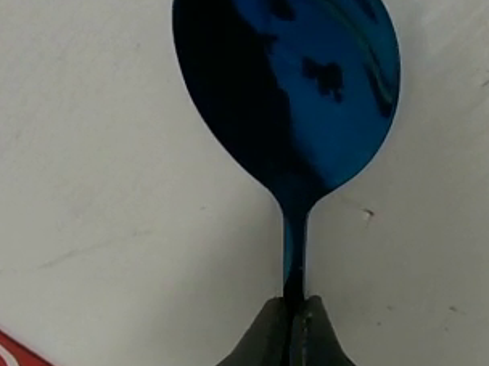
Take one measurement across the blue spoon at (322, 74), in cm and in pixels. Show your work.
Physical size ≈ 4.0 cm
Opposite edges: (213, 133), (395, 36)
Size in the image = √((395 - 213)² + (133 - 36)²) = 206 px
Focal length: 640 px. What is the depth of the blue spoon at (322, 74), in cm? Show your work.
Distance = focal length · physical size / size in the image = 640 · 4.0 / 206 = 12.4 cm
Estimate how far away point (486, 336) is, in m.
0.160
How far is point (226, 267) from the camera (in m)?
0.156
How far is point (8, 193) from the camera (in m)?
0.150
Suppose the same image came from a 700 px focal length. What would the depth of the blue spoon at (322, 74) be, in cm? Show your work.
Distance = focal length · physical size / size in the image = 700 · 4.0 / 206 = 13.6 cm
